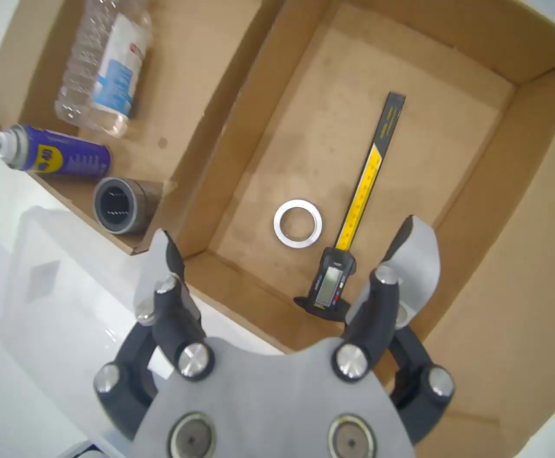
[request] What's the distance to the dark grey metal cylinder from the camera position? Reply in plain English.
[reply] The dark grey metal cylinder has a depth from the camera of 19.4 centimeters.
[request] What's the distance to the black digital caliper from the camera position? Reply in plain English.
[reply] The black digital caliper has a depth from the camera of 20.2 centimeters.
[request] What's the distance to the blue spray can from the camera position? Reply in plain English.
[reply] The blue spray can has a depth from the camera of 20.1 centimeters.
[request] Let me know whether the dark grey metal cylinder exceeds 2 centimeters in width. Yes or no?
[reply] yes
